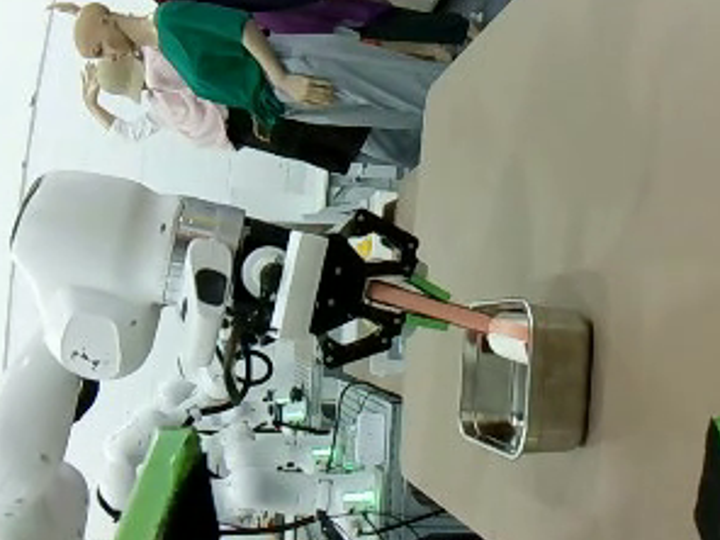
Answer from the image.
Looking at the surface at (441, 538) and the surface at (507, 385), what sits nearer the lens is the surface at (507, 385).
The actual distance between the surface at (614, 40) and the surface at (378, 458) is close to 172 cm.
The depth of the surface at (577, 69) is 75 cm.
